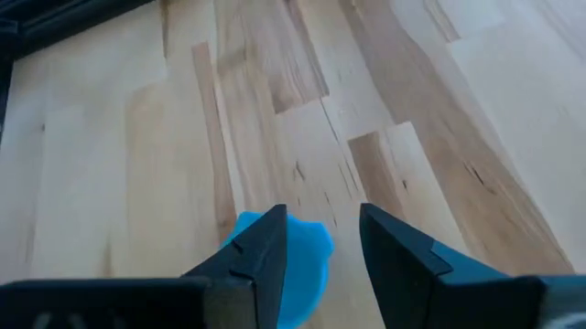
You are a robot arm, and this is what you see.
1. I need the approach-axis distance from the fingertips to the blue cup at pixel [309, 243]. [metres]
0.034
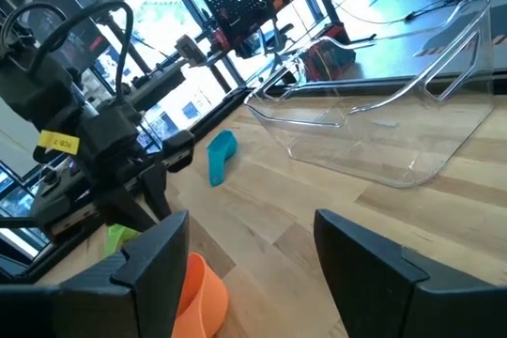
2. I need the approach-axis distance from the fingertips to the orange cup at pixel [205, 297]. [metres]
0.124
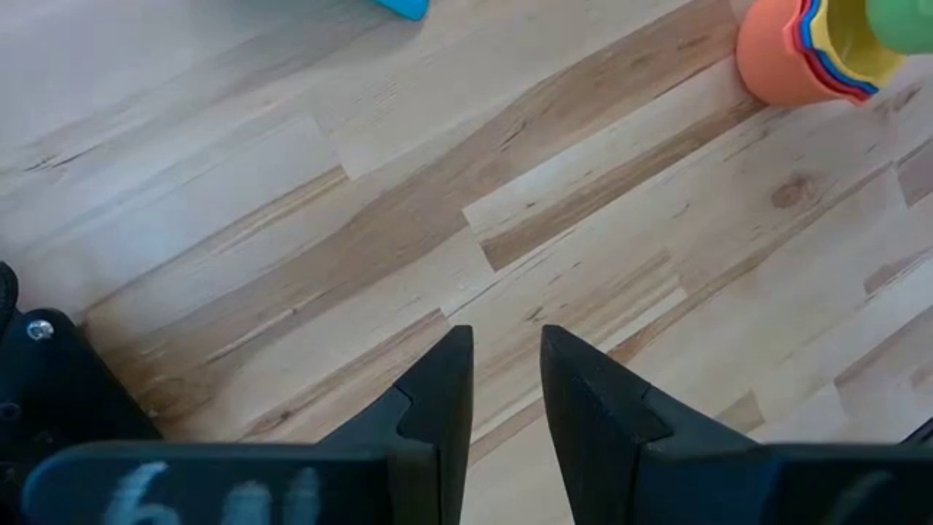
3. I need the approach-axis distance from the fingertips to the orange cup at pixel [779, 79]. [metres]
0.219
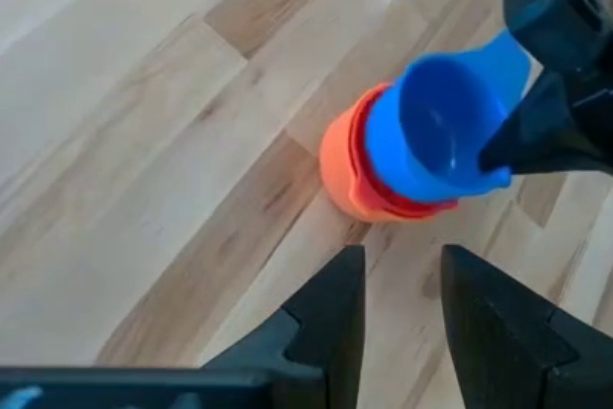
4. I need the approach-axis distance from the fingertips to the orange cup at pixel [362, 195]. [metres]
0.164
